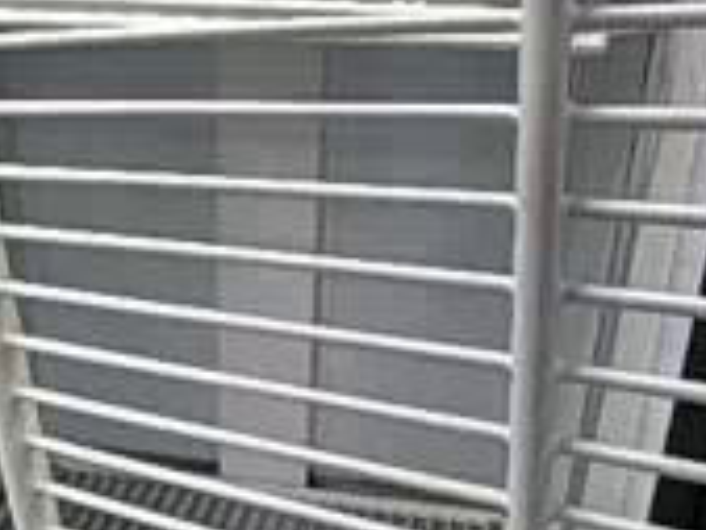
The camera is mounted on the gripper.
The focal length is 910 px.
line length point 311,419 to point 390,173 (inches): 9.5
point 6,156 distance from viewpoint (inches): 30.8
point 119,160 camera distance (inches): 30.9
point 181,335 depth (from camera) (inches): 32.9
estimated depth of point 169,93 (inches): 29.8
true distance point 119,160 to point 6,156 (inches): 3.9
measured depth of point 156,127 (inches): 30.3
